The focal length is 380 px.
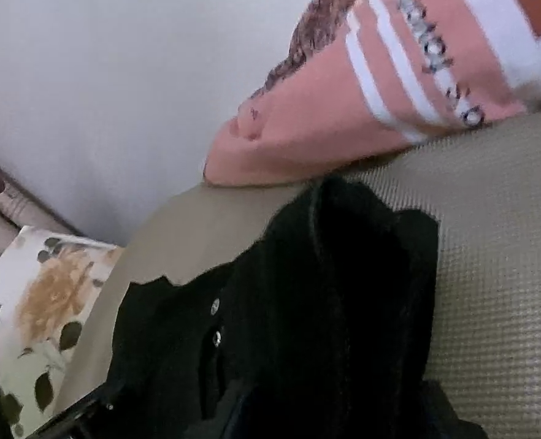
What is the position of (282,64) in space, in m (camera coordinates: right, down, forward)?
(0.007, -0.169, 0.386)

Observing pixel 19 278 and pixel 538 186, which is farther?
pixel 19 278

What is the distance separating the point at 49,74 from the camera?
1.927 ft

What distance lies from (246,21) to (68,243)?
1.667 ft

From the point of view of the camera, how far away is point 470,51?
166 mm

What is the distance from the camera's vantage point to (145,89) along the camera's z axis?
57.0cm

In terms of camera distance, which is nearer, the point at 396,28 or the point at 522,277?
the point at 522,277

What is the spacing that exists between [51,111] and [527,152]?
0.795 metres

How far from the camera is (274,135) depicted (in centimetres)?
27.4

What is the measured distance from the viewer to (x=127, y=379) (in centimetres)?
23.4

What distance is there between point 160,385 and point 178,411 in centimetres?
3.4

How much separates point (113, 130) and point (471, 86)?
25.41 inches

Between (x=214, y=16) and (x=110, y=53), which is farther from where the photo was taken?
(x=110, y=53)

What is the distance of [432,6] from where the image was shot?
175mm

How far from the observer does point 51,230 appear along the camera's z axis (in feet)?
3.124

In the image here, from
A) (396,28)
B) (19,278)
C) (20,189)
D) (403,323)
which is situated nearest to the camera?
(403,323)

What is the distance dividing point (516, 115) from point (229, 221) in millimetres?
270

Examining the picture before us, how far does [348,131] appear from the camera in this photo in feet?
0.773

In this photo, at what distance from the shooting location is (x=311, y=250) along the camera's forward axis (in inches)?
4.61

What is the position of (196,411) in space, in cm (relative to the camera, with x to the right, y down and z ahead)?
(-3.8, 8.9, 16.1)

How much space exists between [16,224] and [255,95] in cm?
83.5

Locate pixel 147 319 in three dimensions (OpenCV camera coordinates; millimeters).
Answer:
(-91, 69, 258)

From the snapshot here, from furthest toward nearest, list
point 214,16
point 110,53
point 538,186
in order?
1. point 110,53
2. point 214,16
3. point 538,186
